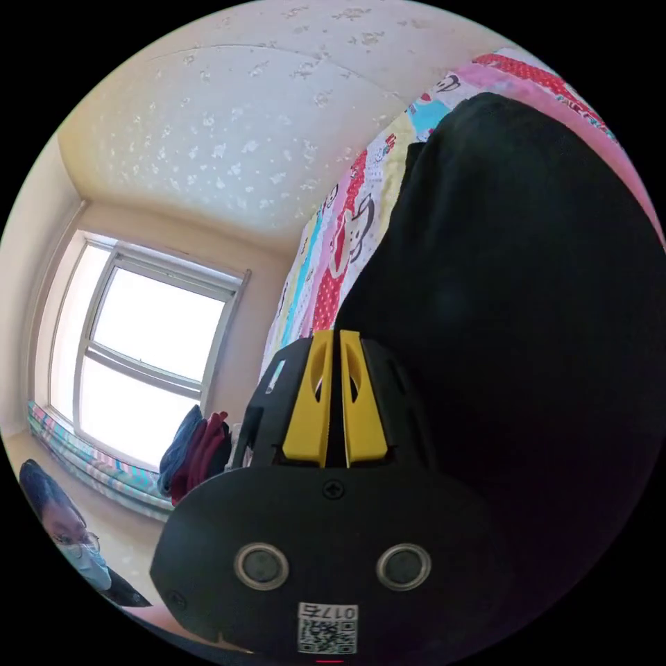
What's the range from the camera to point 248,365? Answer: About 1.13 m.
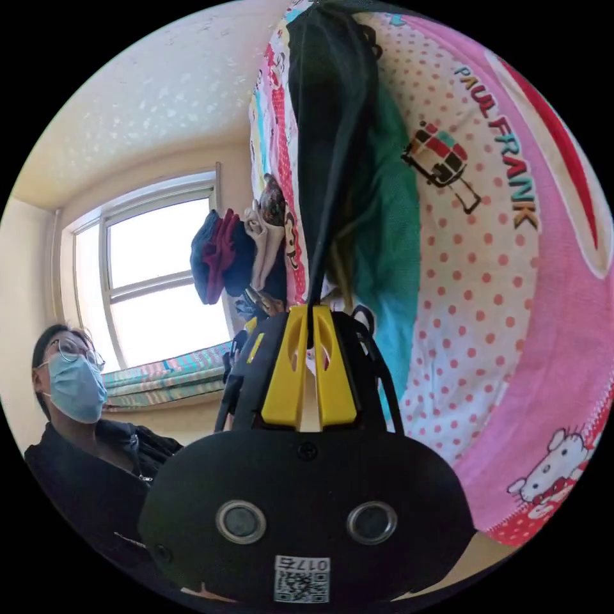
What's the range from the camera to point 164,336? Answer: About 1.19 m.
